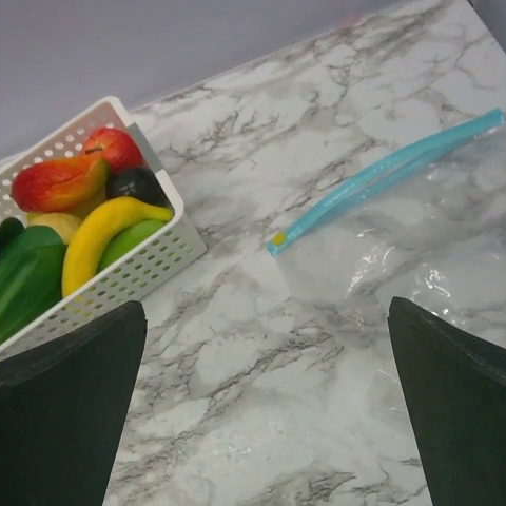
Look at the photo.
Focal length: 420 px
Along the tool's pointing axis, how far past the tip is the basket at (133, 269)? Approximately 166mm.
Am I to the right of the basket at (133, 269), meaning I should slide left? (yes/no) yes
